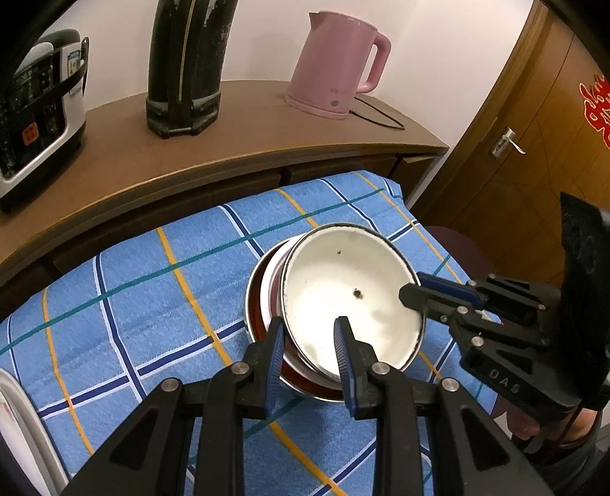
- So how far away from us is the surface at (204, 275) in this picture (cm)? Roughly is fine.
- ~19 centimetres.
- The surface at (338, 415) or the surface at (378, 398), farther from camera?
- The surface at (338, 415).
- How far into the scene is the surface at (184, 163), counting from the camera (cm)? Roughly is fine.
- ~21 centimetres.
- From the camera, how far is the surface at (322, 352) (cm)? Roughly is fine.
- ~14 centimetres.
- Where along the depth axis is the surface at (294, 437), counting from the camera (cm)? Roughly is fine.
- ~14 centimetres.
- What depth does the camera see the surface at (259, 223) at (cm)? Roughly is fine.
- ~25 centimetres.
